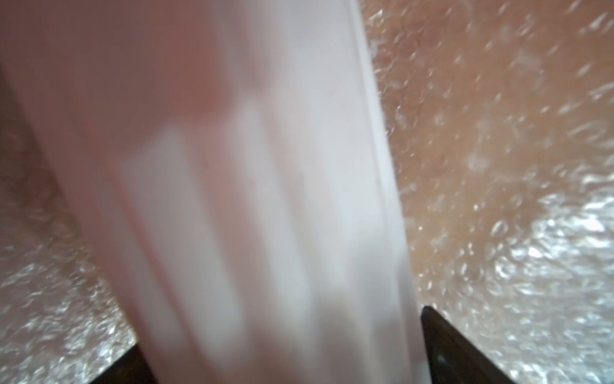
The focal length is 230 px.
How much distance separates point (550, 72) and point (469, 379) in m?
0.15

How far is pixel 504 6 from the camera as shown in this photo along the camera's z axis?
0.11m

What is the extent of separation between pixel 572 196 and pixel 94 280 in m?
0.28

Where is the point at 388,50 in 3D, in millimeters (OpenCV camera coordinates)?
(40, -65, 110)

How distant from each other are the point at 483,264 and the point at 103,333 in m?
0.22

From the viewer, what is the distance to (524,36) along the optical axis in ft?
0.38

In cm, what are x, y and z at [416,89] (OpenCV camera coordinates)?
(5.6, -4.9, 11.5)

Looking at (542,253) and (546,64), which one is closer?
(546,64)

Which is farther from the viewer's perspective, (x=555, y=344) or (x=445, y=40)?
(x=555, y=344)

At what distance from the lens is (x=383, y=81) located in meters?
0.11

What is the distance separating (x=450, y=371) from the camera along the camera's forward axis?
76mm

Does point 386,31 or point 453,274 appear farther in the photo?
point 453,274

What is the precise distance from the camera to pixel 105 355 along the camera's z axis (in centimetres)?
12.4

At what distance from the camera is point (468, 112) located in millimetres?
121

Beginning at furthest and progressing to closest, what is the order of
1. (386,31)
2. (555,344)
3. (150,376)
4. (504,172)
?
(555,344) > (504,172) > (386,31) > (150,376)

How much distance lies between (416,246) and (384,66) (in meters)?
0.10

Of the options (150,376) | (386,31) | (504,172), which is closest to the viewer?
(150,376)

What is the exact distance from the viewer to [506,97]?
0.401ft

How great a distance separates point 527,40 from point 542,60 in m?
0.01

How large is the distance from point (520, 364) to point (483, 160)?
153mm

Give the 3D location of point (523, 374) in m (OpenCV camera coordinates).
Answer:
(0.162, 0.128, 0.171)

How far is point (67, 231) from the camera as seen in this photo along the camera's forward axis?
109 millimetres

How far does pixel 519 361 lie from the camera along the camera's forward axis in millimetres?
167
